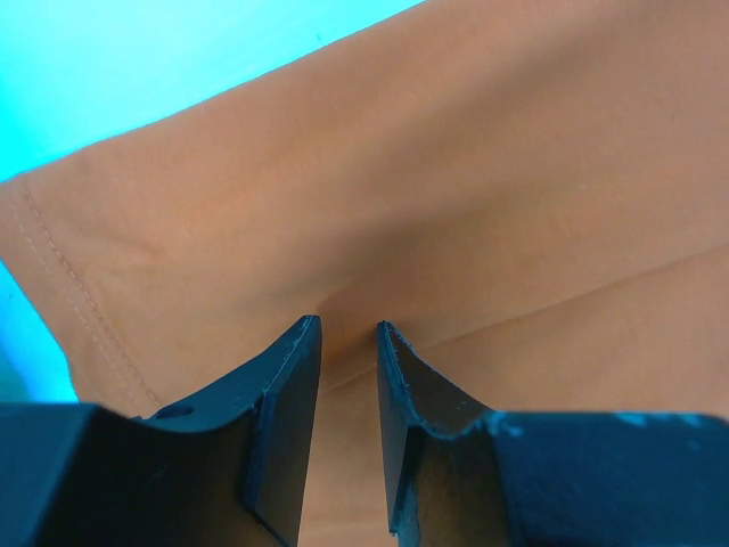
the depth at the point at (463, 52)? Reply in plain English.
The picture puts the point at (463, 52) at a depth of 0.137 meters.

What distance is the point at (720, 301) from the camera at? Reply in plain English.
Seen from the camera, the point at (720, 301) lies at a depth of 0.141 meters.

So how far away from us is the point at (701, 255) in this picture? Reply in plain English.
The point at (701, 255) sits 0.140 meters from the camera.

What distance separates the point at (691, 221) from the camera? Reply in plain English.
The point at (691, 221) lies at roughly 0.138 meters from the camera.

